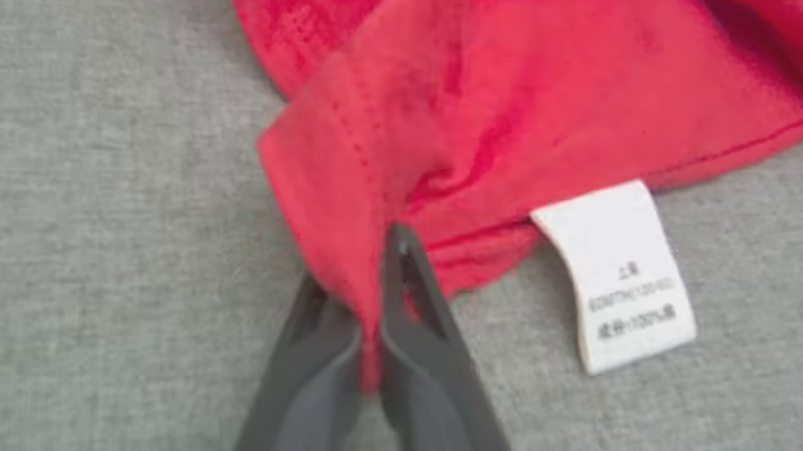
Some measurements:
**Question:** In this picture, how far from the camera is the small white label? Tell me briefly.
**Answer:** 112 mm, roughly.

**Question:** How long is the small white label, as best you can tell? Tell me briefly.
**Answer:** I make the small white label about 32 mm.

